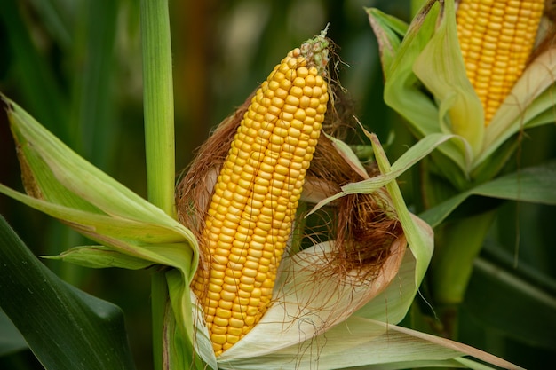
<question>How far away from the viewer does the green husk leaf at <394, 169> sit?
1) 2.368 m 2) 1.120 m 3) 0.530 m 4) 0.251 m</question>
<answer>3)</answer>
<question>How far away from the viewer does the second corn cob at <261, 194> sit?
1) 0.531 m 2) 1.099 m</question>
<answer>1)</answer>
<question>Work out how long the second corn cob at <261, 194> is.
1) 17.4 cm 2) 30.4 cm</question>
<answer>1)</answer>
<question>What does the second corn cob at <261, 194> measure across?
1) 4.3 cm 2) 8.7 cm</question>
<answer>1)</answer>
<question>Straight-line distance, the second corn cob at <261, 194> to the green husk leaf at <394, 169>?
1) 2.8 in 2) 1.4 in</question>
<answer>1)</answer>
